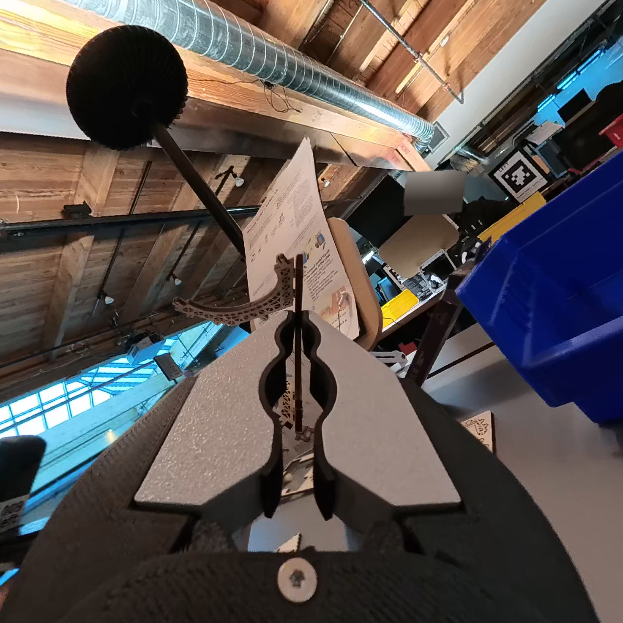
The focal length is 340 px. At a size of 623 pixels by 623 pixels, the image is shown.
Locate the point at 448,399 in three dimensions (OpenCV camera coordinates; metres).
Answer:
(0.144, 0.095, 0.358)

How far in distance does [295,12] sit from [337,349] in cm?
382.7

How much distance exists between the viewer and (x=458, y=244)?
1747 mm

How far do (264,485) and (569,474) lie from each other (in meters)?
0.173

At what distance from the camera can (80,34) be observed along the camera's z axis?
1857 millimetres

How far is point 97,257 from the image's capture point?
421.9cm

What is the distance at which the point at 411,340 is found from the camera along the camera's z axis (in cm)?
195.5

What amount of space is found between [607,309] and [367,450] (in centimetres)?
33.7

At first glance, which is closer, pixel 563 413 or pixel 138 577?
pixel 138 577

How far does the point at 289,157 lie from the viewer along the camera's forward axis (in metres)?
3.658

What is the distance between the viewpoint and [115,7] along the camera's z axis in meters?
1.648

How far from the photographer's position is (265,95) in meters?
3.144

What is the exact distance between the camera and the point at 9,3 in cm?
158.2

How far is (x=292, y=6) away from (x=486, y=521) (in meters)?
3.903

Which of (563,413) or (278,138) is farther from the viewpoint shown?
(278,138)

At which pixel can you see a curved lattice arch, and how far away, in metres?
(243,308), 0.157 metres

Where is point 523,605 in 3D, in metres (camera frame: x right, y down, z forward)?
(0.031, 0.044, 0.048)
